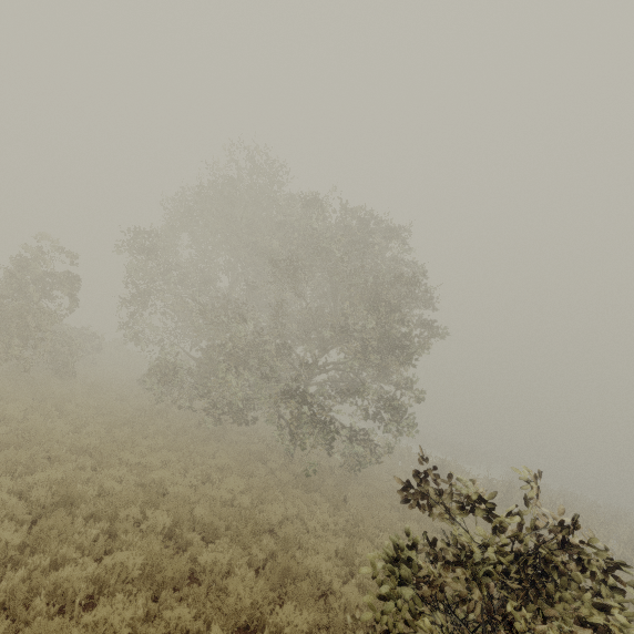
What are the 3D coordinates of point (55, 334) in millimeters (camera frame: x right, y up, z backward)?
(-14005, -907, -18692)

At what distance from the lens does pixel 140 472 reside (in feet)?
32.7

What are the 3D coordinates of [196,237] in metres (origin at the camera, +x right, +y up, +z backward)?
(-7.31, 4.82, -21.42)

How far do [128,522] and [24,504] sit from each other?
1.94 meters

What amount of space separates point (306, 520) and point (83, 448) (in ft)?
22.5

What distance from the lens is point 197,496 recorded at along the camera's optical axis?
9382 mm

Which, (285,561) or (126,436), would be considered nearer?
(285,561)

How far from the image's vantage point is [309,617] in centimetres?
568

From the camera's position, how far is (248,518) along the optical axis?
8.59 meters

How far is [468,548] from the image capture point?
4497 millimetres

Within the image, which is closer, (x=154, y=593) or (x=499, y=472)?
(x=154, y=593)

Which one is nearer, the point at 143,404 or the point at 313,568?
the point at 313,568

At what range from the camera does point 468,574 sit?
14.3 ft

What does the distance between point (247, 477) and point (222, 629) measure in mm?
7285

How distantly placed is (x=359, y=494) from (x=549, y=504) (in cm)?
1327

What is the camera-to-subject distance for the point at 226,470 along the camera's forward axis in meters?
12.6

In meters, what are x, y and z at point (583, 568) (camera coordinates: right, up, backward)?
(3.06, -2.88, -4.11)

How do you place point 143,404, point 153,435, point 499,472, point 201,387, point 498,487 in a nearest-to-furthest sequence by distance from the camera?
point 153,435, point 201,387, point 143,404, point 498,487, point 499,472

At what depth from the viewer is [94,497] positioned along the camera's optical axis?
807cm

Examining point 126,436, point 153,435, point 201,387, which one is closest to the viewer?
point 126,436

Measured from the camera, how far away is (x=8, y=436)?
8.85 m

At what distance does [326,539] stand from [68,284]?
15.5m
